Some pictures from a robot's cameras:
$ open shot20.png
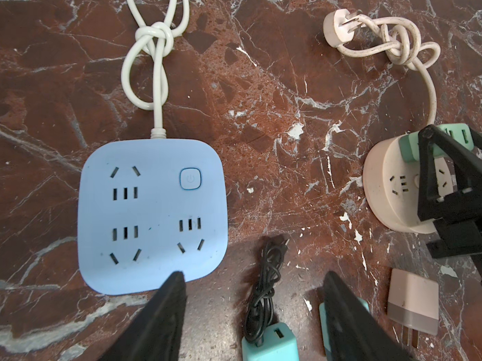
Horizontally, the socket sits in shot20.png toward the left.
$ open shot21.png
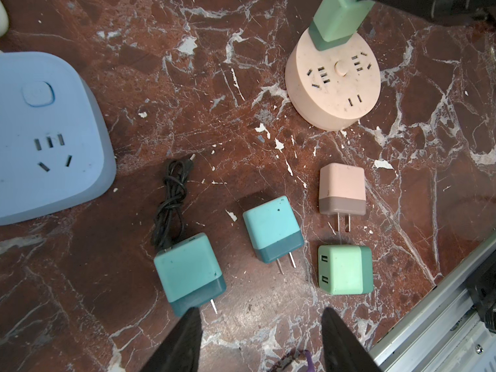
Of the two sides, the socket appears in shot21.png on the right.
